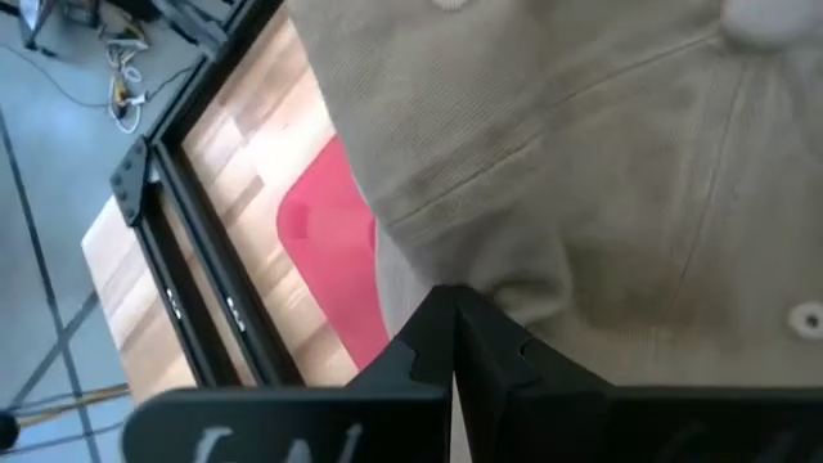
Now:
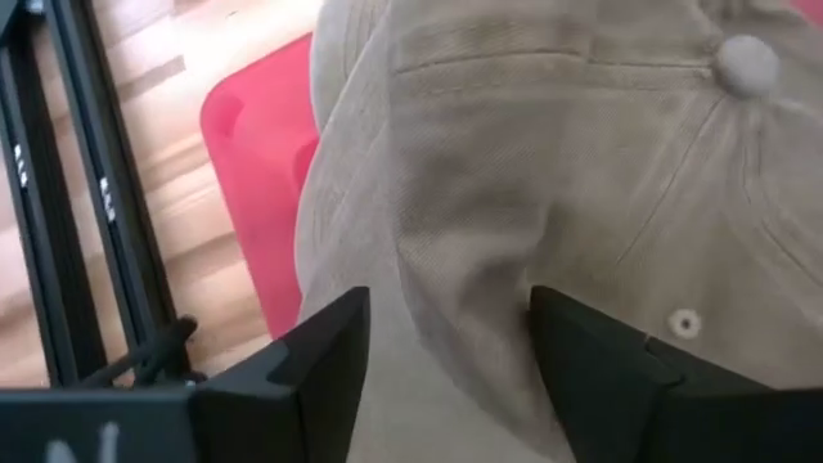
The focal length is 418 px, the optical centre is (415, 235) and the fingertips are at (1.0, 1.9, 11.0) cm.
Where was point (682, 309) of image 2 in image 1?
[798, 305]
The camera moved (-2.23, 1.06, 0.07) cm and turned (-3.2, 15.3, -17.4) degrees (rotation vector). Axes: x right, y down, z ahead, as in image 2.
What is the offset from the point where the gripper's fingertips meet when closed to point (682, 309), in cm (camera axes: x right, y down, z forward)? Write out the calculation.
Match in image 1: (798, 305)
Lens distortion: small
Without the rotation = (798, 305) rotated by (3.2, -15.3, 17.4) degrees = (601, 349)
Disparity in x = 601 - 682 = -81 px
Pixels from centre = 601 - 415 = 186 px
Depth = (focal length * move right - pixels from centre * move ahead) / disparity = (418 * (-2.23) - 186 * 0.07) / (-81) = (-932.14 - 13.02) / (-81) = -945.16 / (-81) = 11.7 cm
Right of the camera = (x - centre x) * depth / focal length = (682 - 415) * 11.7 / 418 = 7.5 cm
Down from the camera = (y - centre y) * depth / focal length = (309 - 235) * 11.7 / 418 = 2.1 cm
Offset = (right, down, depth) - fingertips = (7.5, 2.1, 11.7) - (1.0, 1.9, 11.0) = (6.5, 0.2, 0.7) cm
Is that point where the fingertips would close? no
